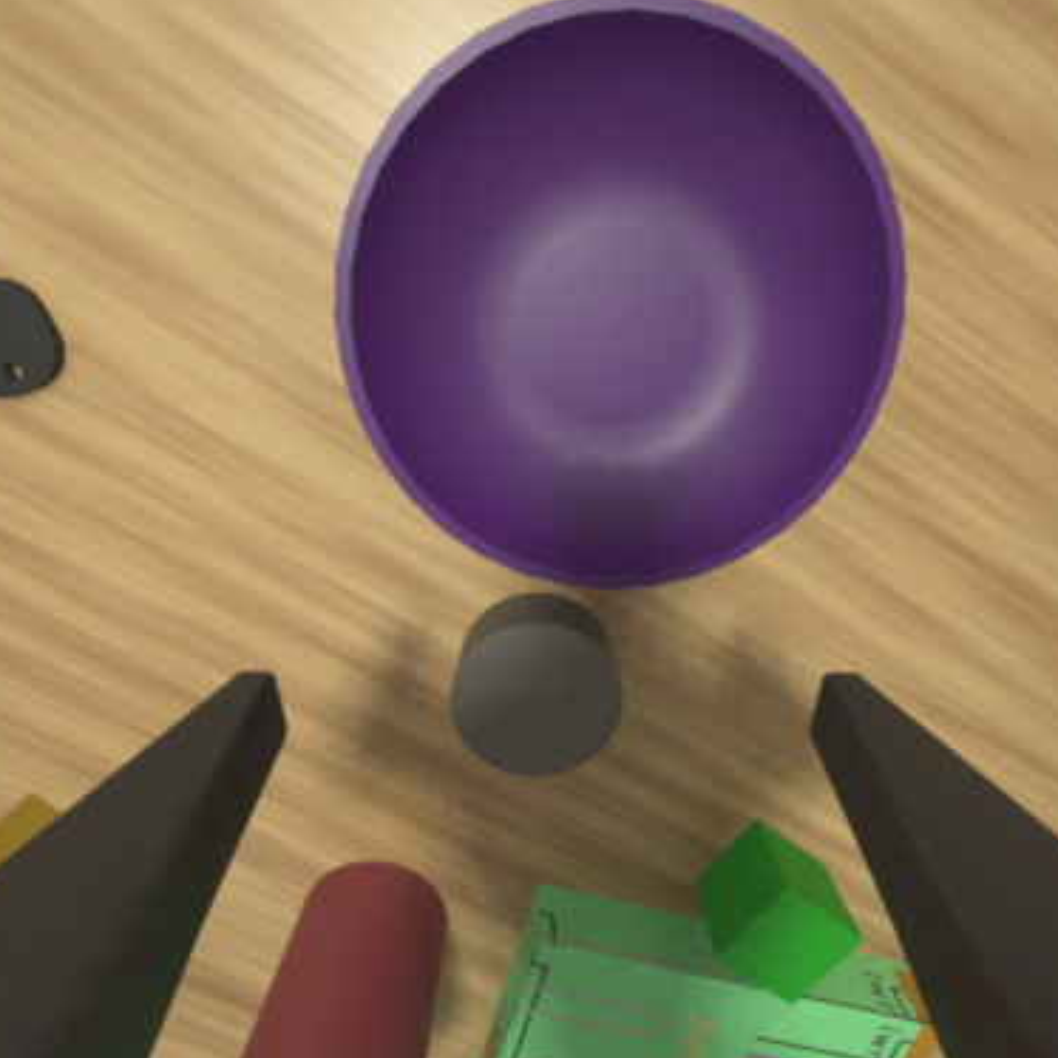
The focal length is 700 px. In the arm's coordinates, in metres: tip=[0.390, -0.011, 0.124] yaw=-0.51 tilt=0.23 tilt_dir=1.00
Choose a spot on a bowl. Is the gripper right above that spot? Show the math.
Bowl: pixel (619, 290)
Spot straight below the gripper: (545, 562)
Error right in the picture ≈ 0.016 m
Error up in the picture ≈ 0.057 m
Picture right, in the arm's axes = (cos(yaw), sin(yaw)) = (cos(-0.51), sin(-0.51)) = (0.873, -0.488)
Picture up, in the arm's axes = (-sin(yaw), cos(yaw)) = (0.488, 0.873)
Move = error right × picture right + error up × picture up = 0.016 × (0.873, -0.488) + 0.057 × (0.488, 0.873) = (0.042, 0.042) m
Goal = tip + move = (0.390, -0.011) + (0.042, 0.042) = (0.432, 0.031) m
Length of the move = √(0.042² + 0.042²) = 0.059 m
Lined up (within 0.02 m)? 0.059 ≥ 0.02, so no
